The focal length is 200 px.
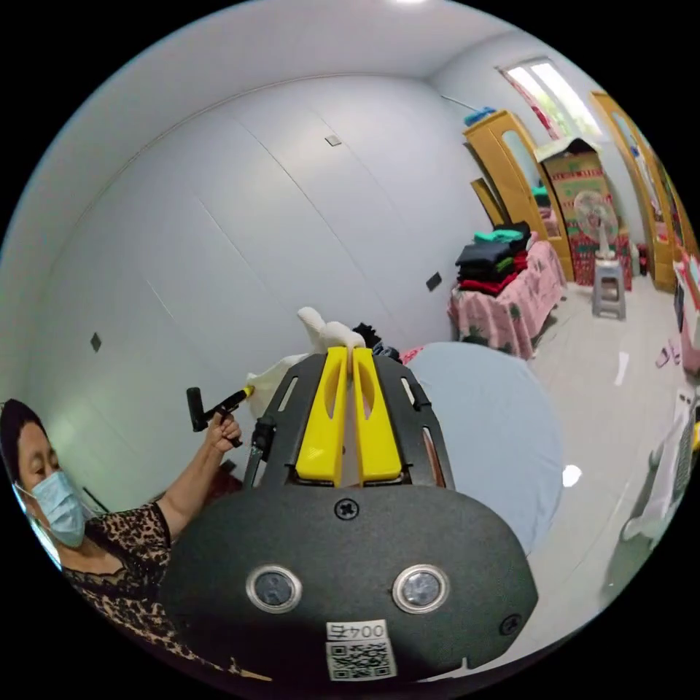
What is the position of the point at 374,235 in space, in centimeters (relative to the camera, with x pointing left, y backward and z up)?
(-18.8, -135.6, 88.6)

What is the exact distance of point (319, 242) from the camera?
4.075ft

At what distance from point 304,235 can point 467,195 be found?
71.19 inches

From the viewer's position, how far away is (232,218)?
1.00 m

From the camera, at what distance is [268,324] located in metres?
1.26

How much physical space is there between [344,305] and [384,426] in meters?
1.40

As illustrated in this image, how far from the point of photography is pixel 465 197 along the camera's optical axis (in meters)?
1.54

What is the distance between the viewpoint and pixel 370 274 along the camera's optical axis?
1.43 meters

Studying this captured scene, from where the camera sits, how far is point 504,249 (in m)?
1.16

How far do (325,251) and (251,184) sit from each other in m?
0.70

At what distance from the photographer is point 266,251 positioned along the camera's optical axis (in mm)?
1140

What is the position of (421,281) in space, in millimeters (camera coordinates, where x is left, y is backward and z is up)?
(-606, -1595, 616)

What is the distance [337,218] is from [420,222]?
2.395 feet

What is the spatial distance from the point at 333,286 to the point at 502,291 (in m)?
1.29

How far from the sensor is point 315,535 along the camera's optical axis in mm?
39

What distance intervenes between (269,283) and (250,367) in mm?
572

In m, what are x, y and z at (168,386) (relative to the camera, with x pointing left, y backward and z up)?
(1.259, -1.080, -0.215)

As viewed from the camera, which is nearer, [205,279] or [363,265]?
[205,279]

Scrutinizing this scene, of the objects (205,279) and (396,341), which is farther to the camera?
(396,341)

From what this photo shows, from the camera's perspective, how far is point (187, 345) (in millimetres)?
1085
